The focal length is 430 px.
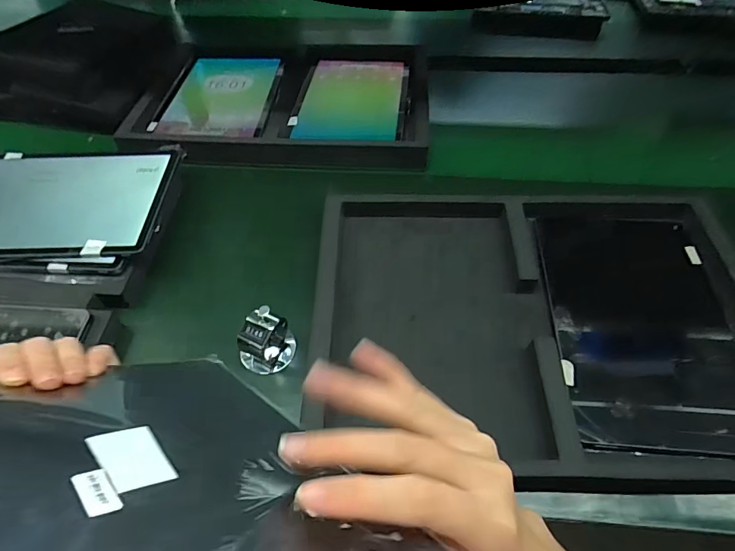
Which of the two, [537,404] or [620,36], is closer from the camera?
[537,404]

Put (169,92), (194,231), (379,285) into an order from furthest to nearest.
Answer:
(169,92), (194,231), (379,285)

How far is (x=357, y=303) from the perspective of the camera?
1.445 feet

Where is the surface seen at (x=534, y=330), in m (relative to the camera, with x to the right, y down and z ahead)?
(0.158, 0.052, 0.404)

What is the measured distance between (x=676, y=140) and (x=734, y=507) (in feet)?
2.780

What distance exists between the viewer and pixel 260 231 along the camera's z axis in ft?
1.689

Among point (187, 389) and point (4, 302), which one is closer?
point (187, 389)

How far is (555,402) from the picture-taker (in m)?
0.353

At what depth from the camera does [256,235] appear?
1.679 ft

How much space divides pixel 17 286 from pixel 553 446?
1.730ft

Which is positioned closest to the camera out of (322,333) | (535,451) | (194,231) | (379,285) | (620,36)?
(535,451)

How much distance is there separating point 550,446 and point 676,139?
0.905 m

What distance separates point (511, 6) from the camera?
0.962 meters

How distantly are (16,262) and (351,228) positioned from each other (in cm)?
35.3

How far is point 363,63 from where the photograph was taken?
30.00 inches

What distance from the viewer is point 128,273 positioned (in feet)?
1.486

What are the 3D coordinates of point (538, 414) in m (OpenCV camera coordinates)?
(0.143, 0.116, 0.354)

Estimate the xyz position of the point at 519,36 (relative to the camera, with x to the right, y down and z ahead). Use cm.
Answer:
(34.6, -54.3, 96.7)

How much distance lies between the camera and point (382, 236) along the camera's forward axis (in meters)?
0.487

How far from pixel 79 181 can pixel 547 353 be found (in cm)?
56.4

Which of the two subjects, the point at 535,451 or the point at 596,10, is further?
the point at 596,10

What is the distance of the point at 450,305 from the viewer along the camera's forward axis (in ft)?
1.412

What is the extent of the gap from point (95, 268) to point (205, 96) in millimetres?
359
